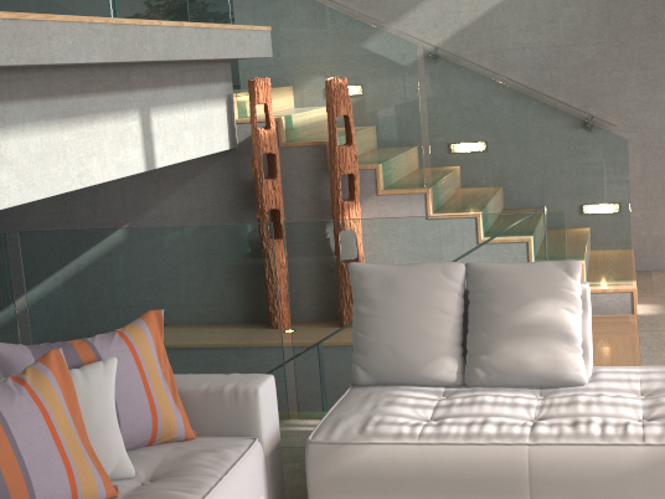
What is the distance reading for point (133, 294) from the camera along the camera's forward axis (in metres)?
5.48

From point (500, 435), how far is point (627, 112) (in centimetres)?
487

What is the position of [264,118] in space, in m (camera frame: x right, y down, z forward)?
(-0.44, -0.86, 7.27)

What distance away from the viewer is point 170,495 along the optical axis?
11.3 feet

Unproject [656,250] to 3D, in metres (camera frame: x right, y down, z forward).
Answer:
(2.45, 0.00, 8.16)

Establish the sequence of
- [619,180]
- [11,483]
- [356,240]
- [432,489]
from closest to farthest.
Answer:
[11,483]
[432,489]
[356,240]
[619,180]

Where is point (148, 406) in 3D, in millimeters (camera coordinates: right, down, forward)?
(-640, 546, 3869)

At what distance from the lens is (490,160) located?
23.1 ft

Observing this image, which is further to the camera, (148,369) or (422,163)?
(422,163)

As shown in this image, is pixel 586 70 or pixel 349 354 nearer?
pixel 349 354

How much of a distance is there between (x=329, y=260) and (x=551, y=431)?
1744 mm

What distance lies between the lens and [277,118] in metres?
7.25

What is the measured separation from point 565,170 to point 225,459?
387 cm

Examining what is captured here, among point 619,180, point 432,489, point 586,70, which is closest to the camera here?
point 432,489

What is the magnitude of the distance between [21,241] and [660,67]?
4.77 metres

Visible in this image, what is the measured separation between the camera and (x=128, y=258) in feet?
17.9

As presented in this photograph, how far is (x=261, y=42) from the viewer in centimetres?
697

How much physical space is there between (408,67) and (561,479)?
3.93m

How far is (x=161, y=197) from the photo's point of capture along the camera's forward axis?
7.56 m

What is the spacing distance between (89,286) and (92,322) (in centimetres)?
18

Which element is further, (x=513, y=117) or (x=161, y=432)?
(x=513, y=117)

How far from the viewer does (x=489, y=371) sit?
4.31m

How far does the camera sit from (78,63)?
4793mm
